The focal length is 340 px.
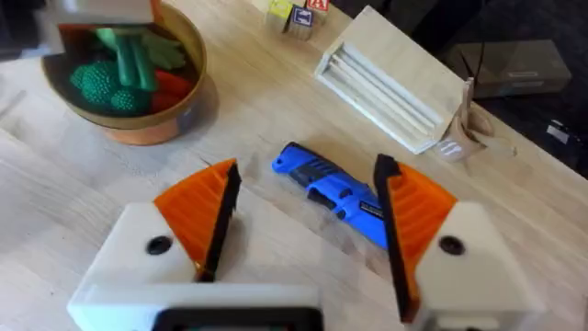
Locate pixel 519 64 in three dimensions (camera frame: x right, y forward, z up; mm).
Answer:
(1033, 1565, 448)

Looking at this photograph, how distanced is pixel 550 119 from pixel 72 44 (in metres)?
1.99

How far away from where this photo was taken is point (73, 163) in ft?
1.27

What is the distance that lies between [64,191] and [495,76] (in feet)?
5.44

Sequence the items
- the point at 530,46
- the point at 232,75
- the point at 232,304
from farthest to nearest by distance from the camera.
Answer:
the point at 530,46
the point at 232,75
the point at 232,304

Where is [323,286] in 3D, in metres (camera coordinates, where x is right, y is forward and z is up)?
(0.031, 0.402, -0.150)

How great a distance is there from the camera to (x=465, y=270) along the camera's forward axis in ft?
0.35

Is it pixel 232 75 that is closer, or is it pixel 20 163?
pixel 20 163

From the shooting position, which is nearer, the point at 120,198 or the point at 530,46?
the point at 120,198

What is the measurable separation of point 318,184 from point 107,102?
239 mm

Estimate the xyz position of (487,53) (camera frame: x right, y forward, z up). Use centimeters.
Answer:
(87.3, 154.7, 49.3)

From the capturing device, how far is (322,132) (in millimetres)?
480

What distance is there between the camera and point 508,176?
1.731ft

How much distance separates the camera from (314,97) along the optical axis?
1.637 ft

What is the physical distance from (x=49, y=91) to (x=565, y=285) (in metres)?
0.74

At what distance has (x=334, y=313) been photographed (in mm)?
394

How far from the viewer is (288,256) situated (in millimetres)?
406

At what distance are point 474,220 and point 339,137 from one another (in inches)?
14.17

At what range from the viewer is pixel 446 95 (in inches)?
19.26

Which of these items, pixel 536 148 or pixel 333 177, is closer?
pixel 333 177

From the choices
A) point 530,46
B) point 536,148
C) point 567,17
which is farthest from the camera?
point 567,17

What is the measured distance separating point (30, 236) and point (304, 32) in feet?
1.42

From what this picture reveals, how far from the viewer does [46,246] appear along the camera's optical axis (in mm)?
351
